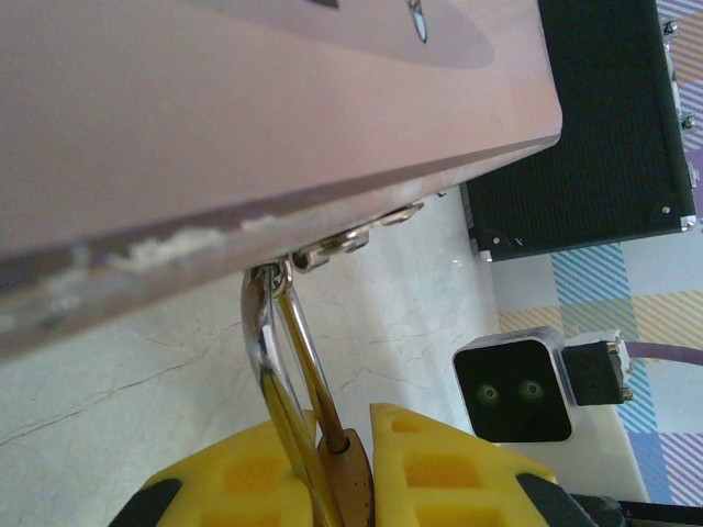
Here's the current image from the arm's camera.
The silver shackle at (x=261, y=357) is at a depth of 6.2 cm.
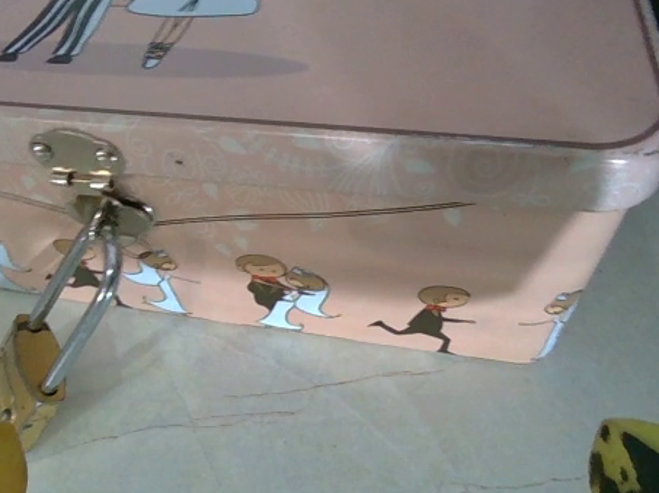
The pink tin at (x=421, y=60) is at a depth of 12.3 cm.
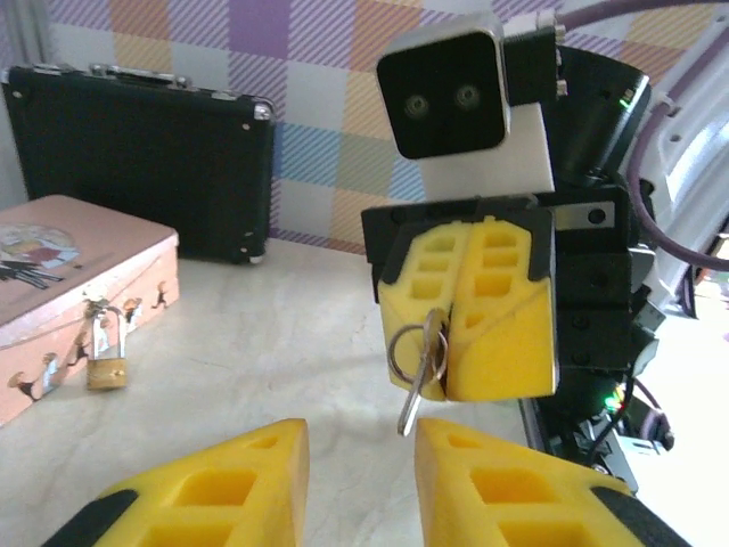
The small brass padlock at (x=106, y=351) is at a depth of 43.3 cm.
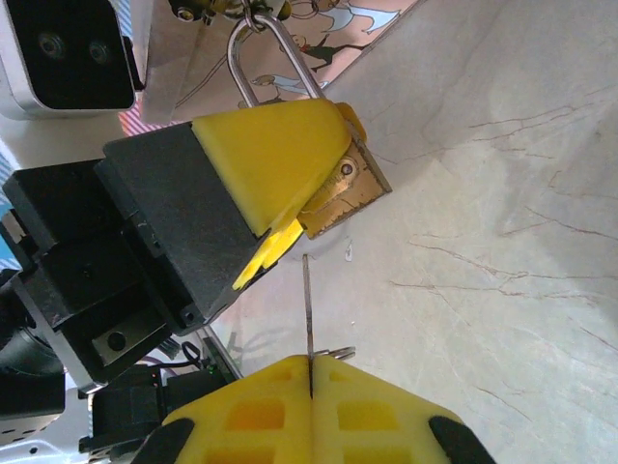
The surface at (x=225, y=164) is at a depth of 9.5 cm.
